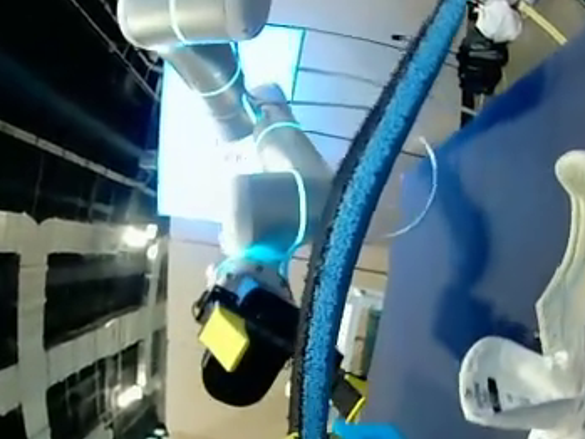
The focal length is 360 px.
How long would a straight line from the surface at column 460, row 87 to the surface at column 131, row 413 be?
approx. 7.05 meters

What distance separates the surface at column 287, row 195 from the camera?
approx. 0.41 meters

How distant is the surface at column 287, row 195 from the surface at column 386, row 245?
approx. 1.97 meters

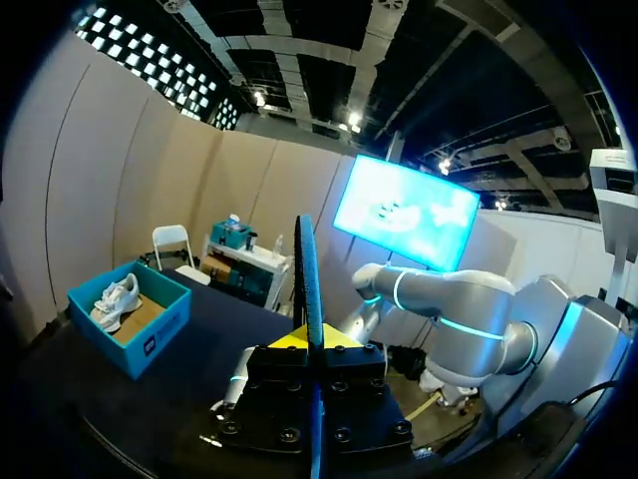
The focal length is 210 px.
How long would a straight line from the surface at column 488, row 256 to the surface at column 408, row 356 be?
approx. 1.46 meters

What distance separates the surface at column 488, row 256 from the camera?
approx. 1.81 meters

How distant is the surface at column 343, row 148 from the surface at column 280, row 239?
approx. 6.02 meters

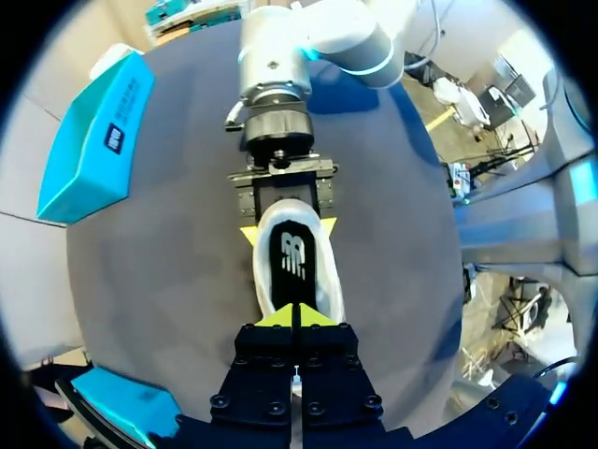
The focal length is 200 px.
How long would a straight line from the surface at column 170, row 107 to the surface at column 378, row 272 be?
approx. 0.54 meters

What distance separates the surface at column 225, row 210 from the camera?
approx. 0.29 meters

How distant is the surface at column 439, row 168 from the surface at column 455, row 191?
approx. 0.69 meters

